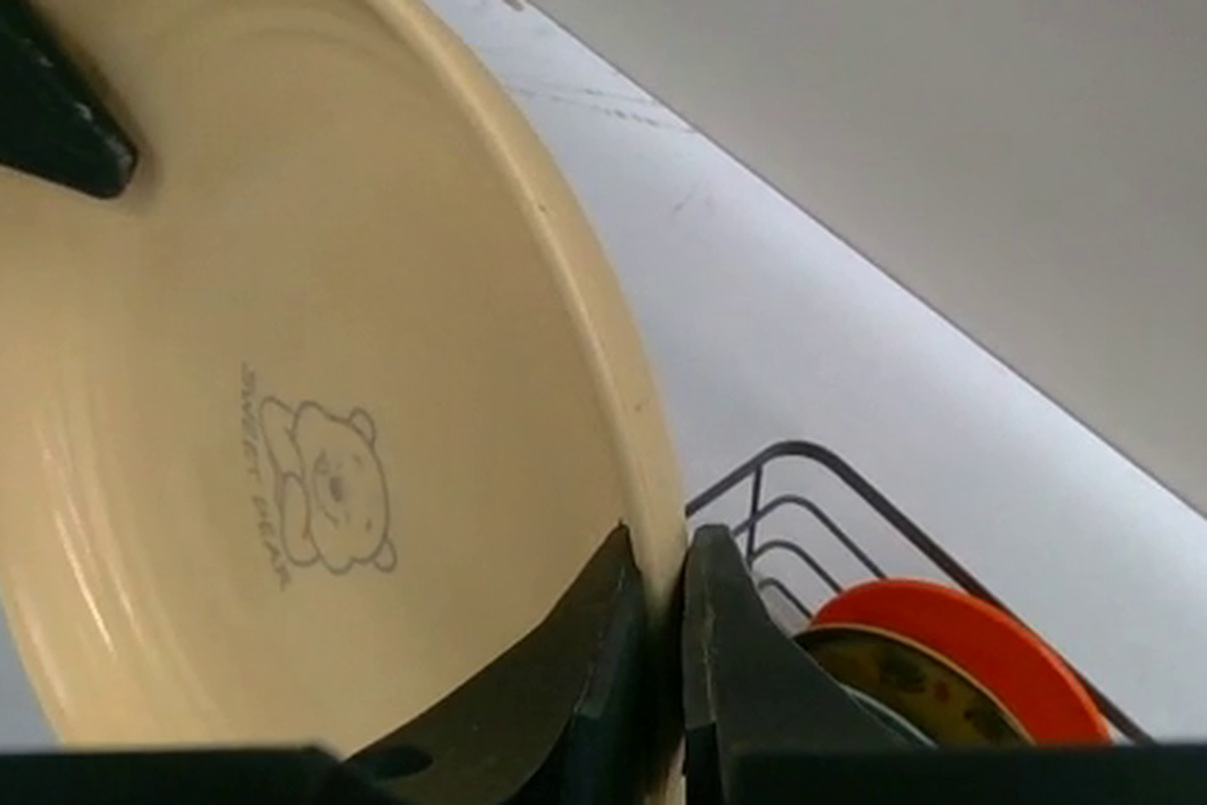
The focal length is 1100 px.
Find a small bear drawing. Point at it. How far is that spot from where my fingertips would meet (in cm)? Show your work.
Where the fingertips would meet: at (674, 549), depth ≈ 14.9 cm
Small bear drawing: at (314, 487), depth ≈ 20.5 cm
Ahead = object depth - fingertip depth = 20.5 - 14.9 = 5.6 cm
Right of the fingertips ≈ -6.9 cm
Down from the fingertips ≈ -0.4 cm
Straight-line distance = √(ahead² + right² + down²) = √(5.6² + (-6.9)² + (-0.4)²) = 8.9 cm
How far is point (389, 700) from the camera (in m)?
0.203
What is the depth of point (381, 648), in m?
0.202
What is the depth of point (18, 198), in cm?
22.2
